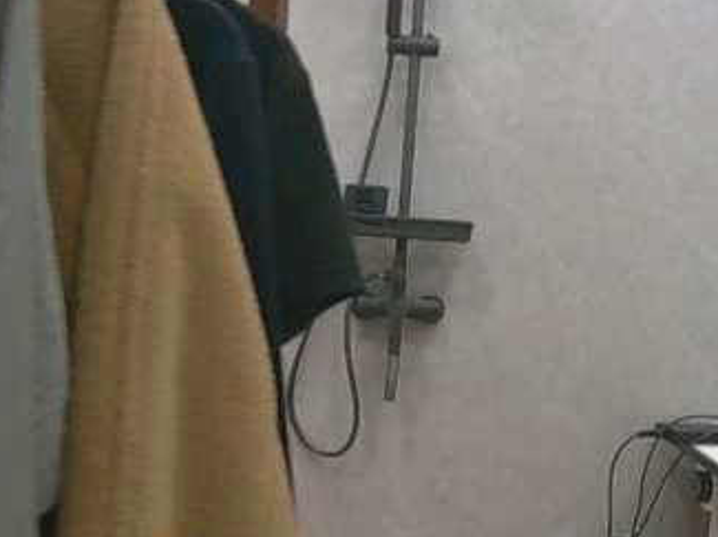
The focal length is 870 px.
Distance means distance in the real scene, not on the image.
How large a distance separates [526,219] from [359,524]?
2.453ft

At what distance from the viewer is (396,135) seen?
184.8cm

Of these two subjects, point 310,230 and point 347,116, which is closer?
point 310,230

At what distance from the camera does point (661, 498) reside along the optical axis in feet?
5.897

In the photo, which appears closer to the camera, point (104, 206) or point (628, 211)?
point (104, 206)

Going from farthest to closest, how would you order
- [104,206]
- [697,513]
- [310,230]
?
[697,513], [310,230], [104,206]

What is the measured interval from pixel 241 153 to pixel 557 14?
1469 mm

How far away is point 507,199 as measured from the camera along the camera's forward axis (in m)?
1.842

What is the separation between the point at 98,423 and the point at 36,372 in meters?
0.038

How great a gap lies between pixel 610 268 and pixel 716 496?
0.513 m

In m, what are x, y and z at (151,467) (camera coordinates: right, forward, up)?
(-0.094, 0.390, -0.090)

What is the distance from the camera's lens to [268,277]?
20.57 inches

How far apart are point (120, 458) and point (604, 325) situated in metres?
1.582

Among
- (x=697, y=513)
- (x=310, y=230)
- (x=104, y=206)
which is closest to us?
(x=104, y=206)

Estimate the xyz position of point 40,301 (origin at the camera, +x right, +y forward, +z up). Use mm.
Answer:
(-130, 358, -14)

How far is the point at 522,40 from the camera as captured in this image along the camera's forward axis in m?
1.838

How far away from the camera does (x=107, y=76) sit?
0.412 metres

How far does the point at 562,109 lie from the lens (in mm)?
1835

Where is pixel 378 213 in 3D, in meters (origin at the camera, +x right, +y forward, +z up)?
(0.041, 1.760, 0.107)

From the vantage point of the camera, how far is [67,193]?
40.8 centimetres

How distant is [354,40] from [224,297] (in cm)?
150.5

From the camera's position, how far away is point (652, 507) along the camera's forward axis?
5.913 ft

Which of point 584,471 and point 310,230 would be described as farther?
point 584,471
